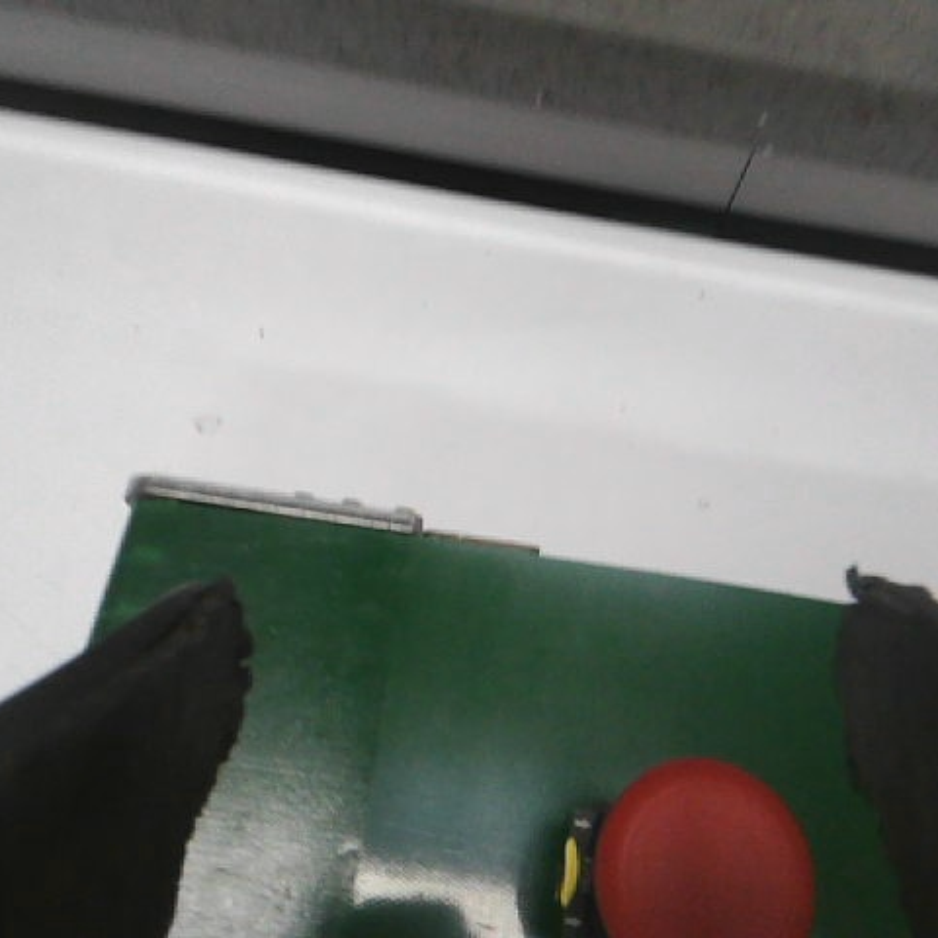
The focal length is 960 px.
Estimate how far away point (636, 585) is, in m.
0.26
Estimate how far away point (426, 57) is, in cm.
32.6
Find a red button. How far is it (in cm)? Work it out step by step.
Position in the image: (704, 851)
Endpoints: (596, 848), (808, 848)
Apparent size = 808 − 596 = 212 px
Real size ≈ 3.8 cm
Depth = focal length × real size ÷ apparent size = 960 × 3.8 ÷ 212 = 17.2 cm
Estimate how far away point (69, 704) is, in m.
0.08
